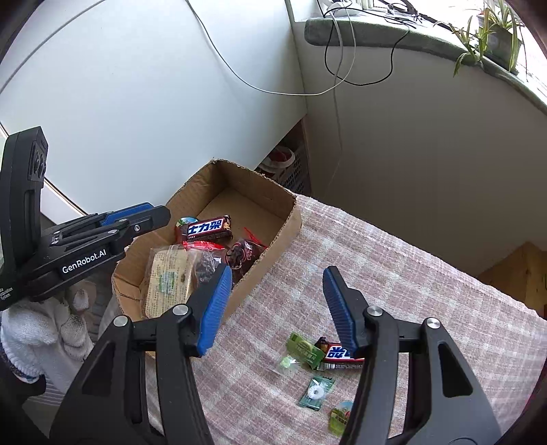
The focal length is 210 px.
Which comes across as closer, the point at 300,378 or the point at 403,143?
the point at 300,378

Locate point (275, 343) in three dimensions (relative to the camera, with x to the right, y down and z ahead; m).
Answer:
(0.000, 0.149, 0.216)

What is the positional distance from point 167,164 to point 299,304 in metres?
0.312

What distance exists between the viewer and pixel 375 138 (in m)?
0.532

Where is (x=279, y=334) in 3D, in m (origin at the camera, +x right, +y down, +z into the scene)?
(0.005, 0.139, 0.221)

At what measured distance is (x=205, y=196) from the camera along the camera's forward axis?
1.093 ft

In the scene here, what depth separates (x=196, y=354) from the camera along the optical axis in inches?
2.40

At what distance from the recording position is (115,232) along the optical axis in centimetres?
10.6

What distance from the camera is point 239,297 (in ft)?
0.741

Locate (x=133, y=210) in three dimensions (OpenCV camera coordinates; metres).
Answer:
(-0.138, -0.006, 0.171)

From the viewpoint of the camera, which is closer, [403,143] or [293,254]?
[293,254]

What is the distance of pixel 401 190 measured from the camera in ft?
1.992

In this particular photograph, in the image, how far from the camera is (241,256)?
24.1 cm

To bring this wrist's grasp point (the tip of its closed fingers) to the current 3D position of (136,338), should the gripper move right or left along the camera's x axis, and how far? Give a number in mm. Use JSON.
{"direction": "left", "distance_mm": 55}

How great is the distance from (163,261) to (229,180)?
0.546 ft

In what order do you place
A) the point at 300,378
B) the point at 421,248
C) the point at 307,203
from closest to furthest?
the point at 300,378 < the point at 307,203 < the point at 421,248

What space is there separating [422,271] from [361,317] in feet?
0.691

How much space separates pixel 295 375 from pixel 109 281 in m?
0.506

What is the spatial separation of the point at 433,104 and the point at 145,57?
22.96 inches

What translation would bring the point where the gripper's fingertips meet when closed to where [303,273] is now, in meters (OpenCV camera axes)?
(0.033, 0.033, 0.125)

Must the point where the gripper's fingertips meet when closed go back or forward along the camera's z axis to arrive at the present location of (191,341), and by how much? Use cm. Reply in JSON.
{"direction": "back", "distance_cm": 6.7}

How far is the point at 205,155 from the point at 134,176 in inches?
6.05

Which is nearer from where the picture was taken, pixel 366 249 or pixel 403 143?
pixel 366 249

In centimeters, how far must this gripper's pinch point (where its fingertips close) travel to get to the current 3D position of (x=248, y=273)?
8.2

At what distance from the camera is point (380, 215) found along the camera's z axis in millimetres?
772

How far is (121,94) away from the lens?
0.205m

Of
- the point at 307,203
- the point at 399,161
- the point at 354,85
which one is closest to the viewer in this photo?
the point at 307,203
